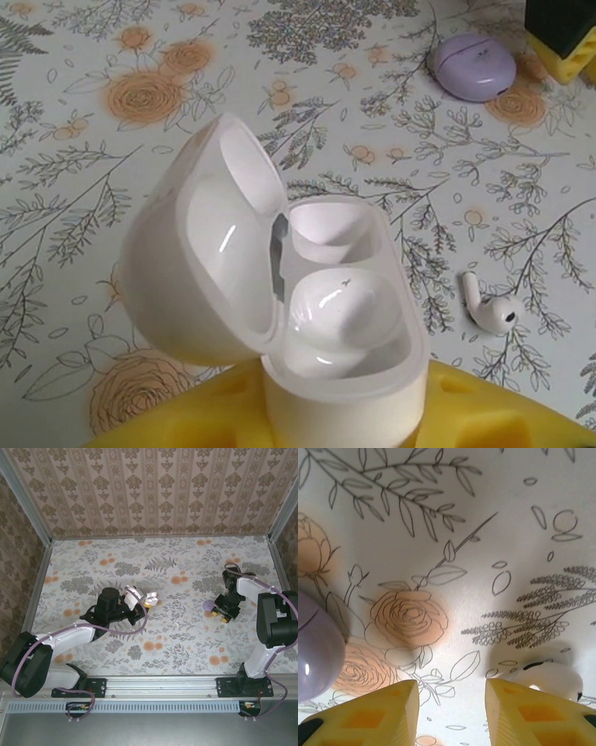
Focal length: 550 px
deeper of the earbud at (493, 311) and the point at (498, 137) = point at (498, 137)
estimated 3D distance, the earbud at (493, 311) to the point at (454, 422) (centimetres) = 17.0
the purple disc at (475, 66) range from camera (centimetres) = 31.2
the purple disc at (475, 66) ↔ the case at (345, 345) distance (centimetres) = 28.1
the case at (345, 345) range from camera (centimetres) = 7.3
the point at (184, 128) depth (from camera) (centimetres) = 30.1
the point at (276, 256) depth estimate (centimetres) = 8.1
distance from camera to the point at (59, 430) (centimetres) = 21.1
